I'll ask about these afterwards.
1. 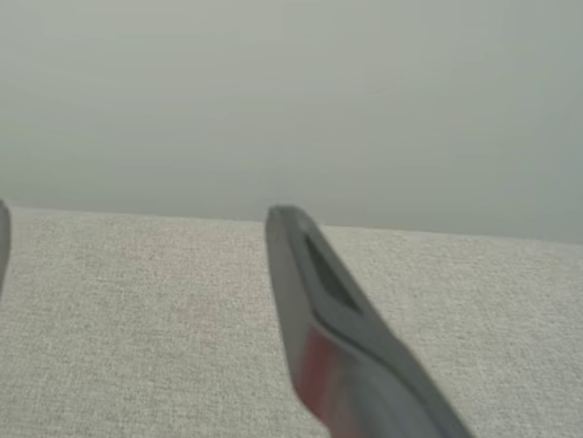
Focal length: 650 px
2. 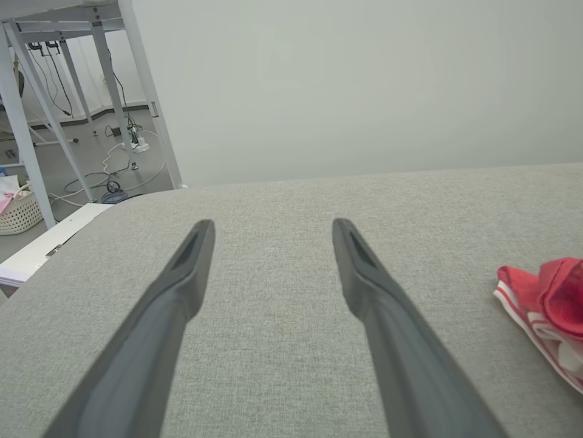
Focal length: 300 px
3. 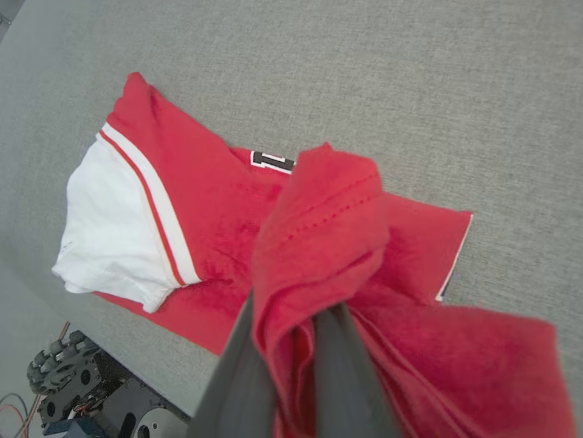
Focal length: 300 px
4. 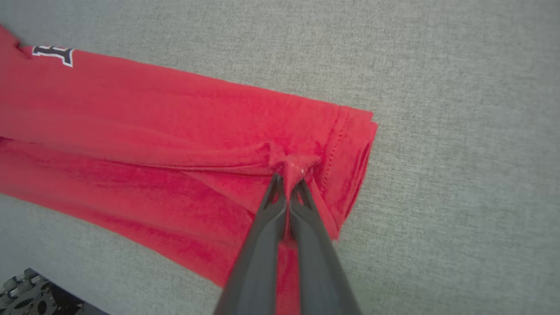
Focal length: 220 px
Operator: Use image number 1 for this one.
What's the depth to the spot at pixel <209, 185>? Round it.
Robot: about 68 cm
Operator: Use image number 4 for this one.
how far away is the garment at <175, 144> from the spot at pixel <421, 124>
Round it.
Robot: about 15 cm
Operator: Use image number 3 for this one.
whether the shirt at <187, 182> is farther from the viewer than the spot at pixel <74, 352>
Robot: no
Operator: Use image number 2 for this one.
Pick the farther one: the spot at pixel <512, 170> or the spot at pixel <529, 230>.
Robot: the spot at pixel <512, 170>
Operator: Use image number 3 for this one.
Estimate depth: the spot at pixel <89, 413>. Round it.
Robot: about 53 cm
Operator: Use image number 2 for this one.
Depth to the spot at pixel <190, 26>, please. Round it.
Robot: about 55 cm
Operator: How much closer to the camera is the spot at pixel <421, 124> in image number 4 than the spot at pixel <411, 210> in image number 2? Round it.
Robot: 24 cm
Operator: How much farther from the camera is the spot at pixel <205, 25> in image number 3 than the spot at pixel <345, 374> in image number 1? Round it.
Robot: 18 cm
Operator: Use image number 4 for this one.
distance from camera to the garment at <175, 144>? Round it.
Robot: about 14 cm
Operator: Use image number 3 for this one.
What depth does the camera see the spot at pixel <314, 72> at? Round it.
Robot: about 21 cm
